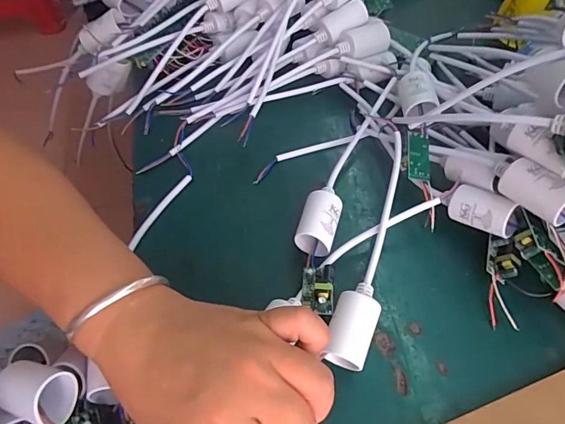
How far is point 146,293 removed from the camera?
9.26 inches

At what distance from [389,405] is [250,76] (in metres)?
0.313

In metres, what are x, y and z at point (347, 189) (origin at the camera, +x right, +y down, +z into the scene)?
(0.055, -0.019, 0.359)

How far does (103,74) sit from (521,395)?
44.0 cm

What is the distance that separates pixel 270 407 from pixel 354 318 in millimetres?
91

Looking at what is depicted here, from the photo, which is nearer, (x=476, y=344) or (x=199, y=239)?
(x=476, y=344)

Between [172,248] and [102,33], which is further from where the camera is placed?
[102,33]

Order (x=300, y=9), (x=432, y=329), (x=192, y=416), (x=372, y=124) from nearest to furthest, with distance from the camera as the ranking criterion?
(x=192, y=416)
(x=432, y=329)
(x=372, y=124)
(x=300, y=9)

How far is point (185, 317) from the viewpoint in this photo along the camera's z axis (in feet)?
0.740

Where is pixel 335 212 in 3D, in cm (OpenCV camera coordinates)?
(4.0, 0.1, 32.0)

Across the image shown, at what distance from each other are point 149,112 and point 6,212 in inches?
7.09

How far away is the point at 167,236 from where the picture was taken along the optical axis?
339 millimetres

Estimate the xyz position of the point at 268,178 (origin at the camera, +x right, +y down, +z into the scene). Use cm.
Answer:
(-1.2, -2.9, 36.9)

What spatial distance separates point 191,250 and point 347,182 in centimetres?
14.2

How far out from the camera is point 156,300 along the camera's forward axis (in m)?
0.235

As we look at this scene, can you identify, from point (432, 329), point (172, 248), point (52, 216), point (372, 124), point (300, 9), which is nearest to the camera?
point (52, 216)

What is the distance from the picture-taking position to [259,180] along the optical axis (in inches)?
14.38

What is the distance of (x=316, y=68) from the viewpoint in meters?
0.425

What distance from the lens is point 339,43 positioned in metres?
0.407

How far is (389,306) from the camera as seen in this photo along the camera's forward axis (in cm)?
30.3

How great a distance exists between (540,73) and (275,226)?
20.9cm

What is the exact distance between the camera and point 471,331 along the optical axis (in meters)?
0.294
